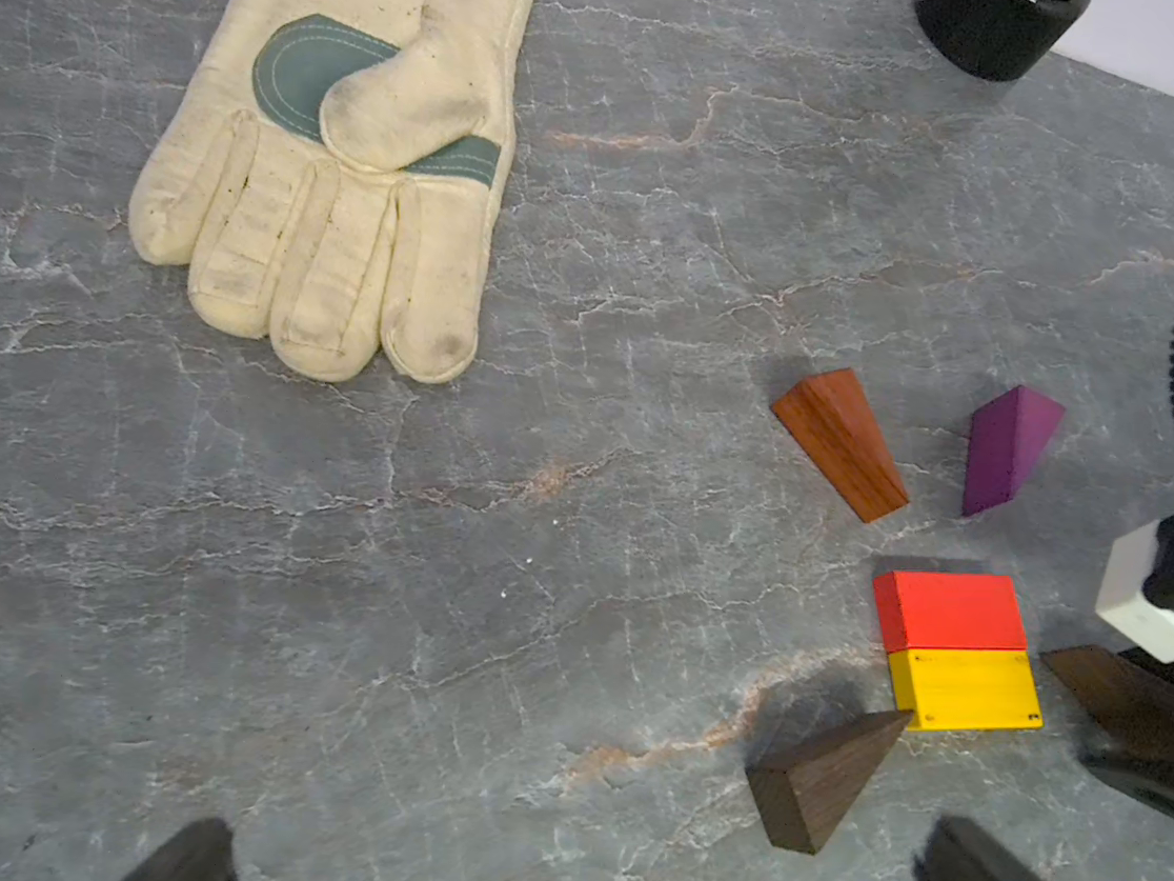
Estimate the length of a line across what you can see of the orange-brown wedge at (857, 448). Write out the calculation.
True span ≈ 6.4 cm
Opposite edges: (803, 379), (904, 506)
Apparent span = √((904 - 803)² + (506 - 379)²) = 162 px
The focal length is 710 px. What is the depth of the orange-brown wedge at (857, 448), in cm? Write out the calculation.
Depth = focal length × true span / apparent span = 710 × 6.4 / 162 = 28.0 cm
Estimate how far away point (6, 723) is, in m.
0.214
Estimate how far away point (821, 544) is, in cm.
30.8
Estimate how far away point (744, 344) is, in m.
0.334
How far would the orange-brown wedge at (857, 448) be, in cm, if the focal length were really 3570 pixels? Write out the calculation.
Depth = focal length × true span / apparent span = 3570 × 6.4 / 162 = 141.0 cm
